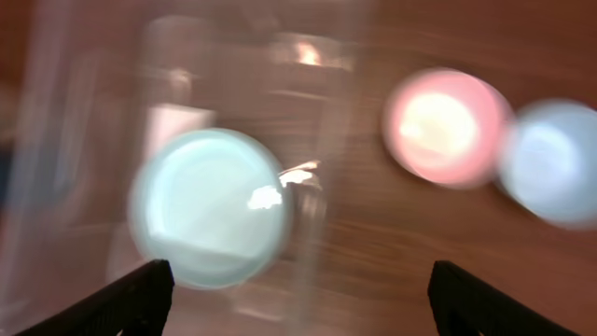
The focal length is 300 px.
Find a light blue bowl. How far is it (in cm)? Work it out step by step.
Location: (212, 202)
Edge pixels: (153, 157), (272, 258)
Span in the image = sqrt((272 - 153)^2 + (258 - 157)^2) = 156 px
Actual span ≈ 19.8 cm
Distance from the camera = focal length * actual span / span in the image = 300 * 19.8 / 156 = 38.1 cm
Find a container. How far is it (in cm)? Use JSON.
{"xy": [247, 60], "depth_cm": 39.2}
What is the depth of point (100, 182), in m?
0.408
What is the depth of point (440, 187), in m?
0.365
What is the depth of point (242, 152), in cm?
35.9
